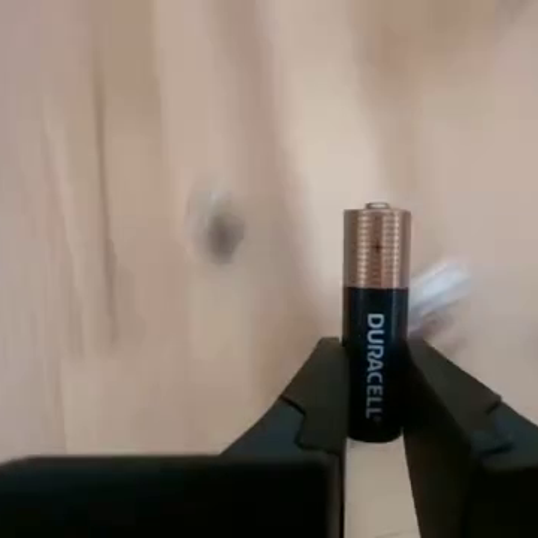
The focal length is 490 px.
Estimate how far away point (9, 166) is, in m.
0.19
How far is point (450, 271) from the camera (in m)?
0.19
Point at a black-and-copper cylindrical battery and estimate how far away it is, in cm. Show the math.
Pixel: (378, 223)
Endpoints: (374, 441), (377, 204)
Size in the image = √((377 - 374)² + (441 - 204)²) = 237 px
True size ≈ 4.6 cm
Depth = focal length × true size / size in the image = 490 × 4.6 / 237 = 9.5 cm
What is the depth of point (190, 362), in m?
0.18
